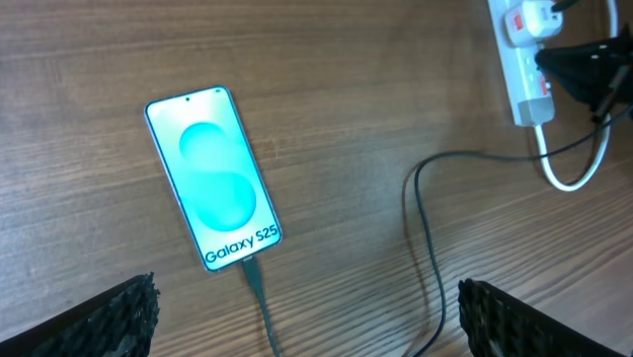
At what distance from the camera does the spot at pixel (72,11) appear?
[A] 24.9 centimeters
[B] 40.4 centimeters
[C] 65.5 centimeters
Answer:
A
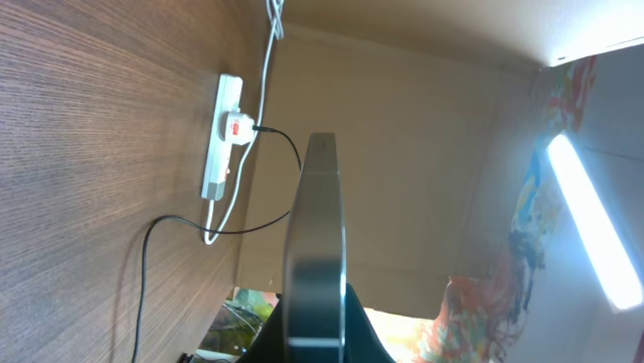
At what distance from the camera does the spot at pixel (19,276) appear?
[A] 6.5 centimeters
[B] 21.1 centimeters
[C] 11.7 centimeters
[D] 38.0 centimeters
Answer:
B
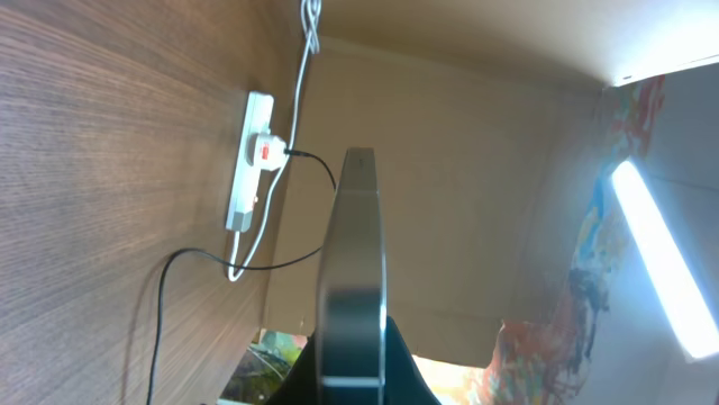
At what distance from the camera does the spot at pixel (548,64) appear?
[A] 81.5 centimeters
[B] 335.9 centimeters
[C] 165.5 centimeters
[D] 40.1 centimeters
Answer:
A
